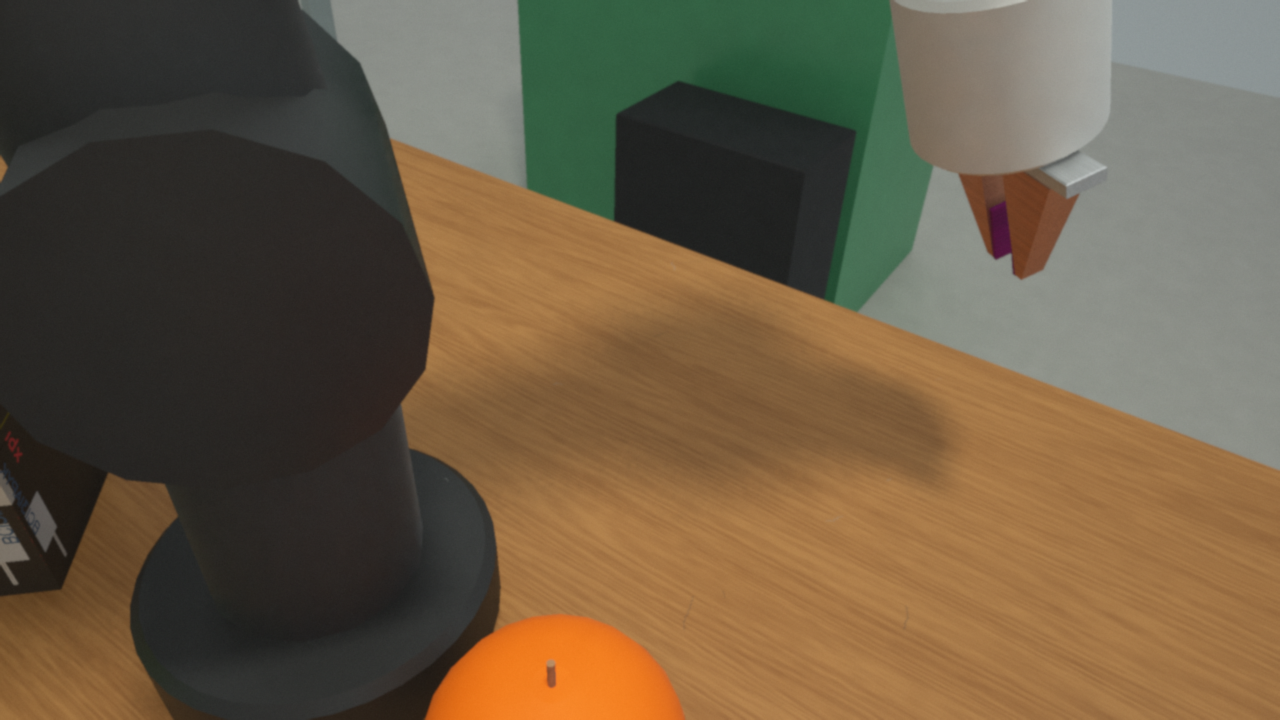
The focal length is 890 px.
Question: Depth of the point at <950, 177> from the viewer? I need it in centimetres.
Answer: 280.7

Question: Under 60 centimeters from the camera, the point at <150, 569>? Return a boolean.
Answer: True

Question: camera to the point at <76, 214> distance pls
I need it in centimetres.
Answer: 18.4

